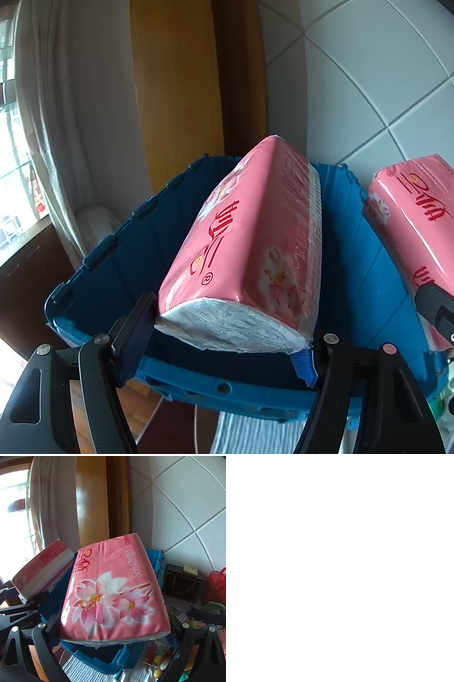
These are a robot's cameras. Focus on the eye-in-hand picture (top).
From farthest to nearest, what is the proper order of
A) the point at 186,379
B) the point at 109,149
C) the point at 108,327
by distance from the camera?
the point at 109,149, the point at 108,327, the point at 186,379

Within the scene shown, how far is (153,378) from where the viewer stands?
0.418ft

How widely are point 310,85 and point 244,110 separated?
0.24 m

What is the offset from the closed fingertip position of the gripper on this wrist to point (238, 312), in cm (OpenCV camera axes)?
(1.0, -1.5, -6.3)

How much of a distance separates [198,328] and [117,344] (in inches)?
1.38

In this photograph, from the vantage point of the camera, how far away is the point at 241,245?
2.95 inches

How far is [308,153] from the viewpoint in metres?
0.68

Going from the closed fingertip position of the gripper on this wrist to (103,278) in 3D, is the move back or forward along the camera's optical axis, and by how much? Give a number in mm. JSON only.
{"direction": "forward", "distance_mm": 104}

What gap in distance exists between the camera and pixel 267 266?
0.07 meters

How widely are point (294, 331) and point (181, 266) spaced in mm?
60

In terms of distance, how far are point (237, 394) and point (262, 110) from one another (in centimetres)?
64.3

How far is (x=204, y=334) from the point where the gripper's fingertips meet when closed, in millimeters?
41

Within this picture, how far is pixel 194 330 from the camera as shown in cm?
8.8

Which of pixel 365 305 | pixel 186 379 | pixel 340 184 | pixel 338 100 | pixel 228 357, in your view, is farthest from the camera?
pixel 338 100

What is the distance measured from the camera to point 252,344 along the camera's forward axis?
0.08 m

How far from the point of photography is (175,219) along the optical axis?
0.41 metres

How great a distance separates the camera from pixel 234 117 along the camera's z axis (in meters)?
0.60

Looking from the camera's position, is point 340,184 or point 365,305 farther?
point 340,184

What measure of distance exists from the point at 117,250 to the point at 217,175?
418 millimetres

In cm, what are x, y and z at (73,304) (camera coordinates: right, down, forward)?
(-16.8, 8.3, 18.1)

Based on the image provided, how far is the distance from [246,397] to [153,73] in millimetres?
776

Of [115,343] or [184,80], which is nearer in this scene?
[115,343]

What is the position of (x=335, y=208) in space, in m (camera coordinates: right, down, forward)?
(0.282, -0.049, 0.509)

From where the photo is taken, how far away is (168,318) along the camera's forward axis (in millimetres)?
87

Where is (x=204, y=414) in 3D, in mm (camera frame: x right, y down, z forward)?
(-38, 348, 286)

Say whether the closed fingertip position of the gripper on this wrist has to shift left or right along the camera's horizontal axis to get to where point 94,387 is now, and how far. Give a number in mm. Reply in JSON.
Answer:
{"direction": "left", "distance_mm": 34}
